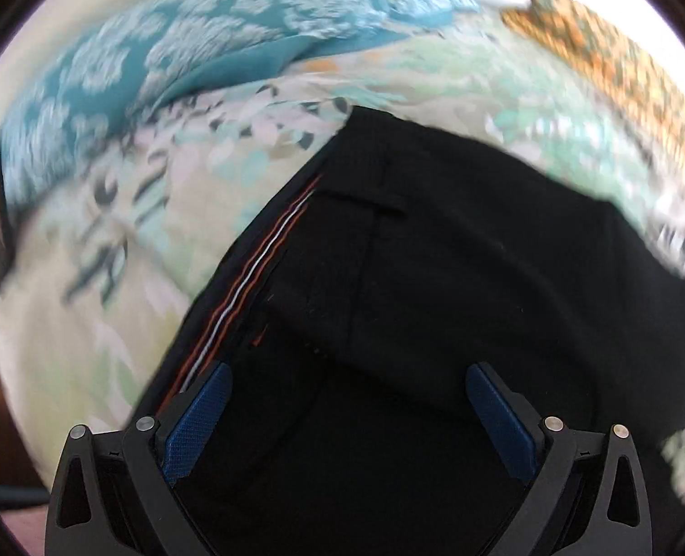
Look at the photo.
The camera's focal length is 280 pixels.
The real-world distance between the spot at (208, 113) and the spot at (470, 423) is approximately 328 mm.
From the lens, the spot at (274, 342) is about 114 mm away.
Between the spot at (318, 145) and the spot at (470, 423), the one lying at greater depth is the spot at (318, 145).
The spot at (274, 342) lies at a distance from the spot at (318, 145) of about 155 mm.
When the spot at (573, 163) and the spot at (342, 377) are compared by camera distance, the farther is the spot at (573, 163).
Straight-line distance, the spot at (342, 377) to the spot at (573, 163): 303 mm.
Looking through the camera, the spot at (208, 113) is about 229 mm away.
